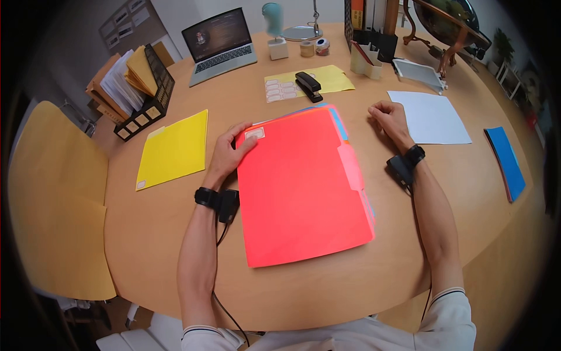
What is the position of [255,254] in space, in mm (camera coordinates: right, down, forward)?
(-49, 144, 297)

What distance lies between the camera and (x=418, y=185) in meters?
0.298

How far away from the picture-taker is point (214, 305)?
29.2 cm

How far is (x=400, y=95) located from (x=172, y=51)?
2.434 meters

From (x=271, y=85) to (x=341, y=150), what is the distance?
0.333 m

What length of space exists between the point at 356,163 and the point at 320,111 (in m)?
0.147

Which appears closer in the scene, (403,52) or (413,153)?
(413,153)

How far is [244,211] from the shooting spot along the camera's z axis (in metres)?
0.330

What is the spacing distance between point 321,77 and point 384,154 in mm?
314

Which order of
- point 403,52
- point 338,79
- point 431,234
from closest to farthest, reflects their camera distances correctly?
point 431,234 < point 338,79 < point 403,52

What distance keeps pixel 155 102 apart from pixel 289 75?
50.3 centimetres

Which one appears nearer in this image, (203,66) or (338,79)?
(338,79)

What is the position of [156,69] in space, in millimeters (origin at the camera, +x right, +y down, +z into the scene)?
(-516, -425, 510)

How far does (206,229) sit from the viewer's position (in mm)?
323

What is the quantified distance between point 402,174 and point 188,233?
1.482ft

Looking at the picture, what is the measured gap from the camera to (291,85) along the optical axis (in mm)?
514

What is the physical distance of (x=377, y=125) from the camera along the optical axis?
0.404 metres

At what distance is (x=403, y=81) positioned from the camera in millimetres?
472

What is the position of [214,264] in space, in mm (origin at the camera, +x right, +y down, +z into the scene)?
(-140, 189, 321)

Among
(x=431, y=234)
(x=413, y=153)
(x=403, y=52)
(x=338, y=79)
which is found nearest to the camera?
(x=431, y=234)

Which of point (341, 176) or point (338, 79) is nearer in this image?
point (341, 176)

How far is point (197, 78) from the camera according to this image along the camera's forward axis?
62.1cm

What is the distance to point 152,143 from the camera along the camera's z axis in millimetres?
505
